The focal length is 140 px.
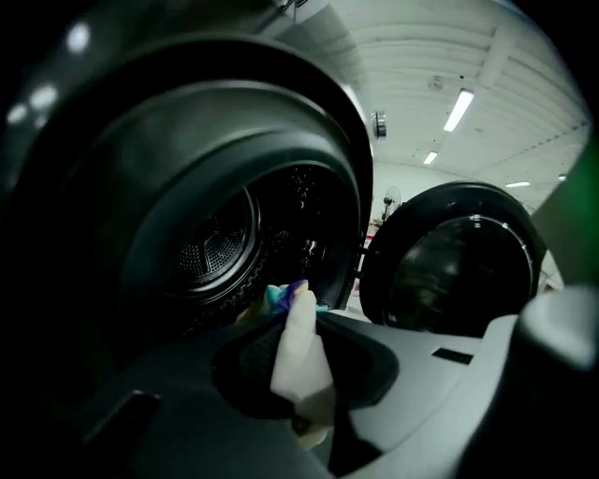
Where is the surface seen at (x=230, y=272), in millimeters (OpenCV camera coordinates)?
(-273, 126, 532)

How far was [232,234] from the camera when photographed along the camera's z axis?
1.757 feet

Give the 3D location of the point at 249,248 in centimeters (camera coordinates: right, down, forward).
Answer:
(-20.8, 2.9, 58.1)

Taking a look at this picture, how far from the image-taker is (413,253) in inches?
9.61

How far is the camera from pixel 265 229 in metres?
0.582

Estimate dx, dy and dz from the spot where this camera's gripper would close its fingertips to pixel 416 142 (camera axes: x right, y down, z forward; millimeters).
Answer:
(3499, -2998, 2848)

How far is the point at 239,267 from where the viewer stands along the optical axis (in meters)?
0.555

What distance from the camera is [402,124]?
2.381 metres

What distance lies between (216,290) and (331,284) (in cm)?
43.0

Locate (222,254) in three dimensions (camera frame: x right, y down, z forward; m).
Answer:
(-0.297, 0.048, 0.512)

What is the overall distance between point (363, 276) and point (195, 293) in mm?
561

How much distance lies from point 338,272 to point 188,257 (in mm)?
493

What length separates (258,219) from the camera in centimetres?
57.6

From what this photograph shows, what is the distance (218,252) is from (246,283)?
0.173 meters

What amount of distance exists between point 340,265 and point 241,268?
40.7 cm

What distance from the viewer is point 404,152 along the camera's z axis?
3856 millimetres

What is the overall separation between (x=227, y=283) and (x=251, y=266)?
0.120m

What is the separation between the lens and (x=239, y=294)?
0.527 metres

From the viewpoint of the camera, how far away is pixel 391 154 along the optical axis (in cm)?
454.3
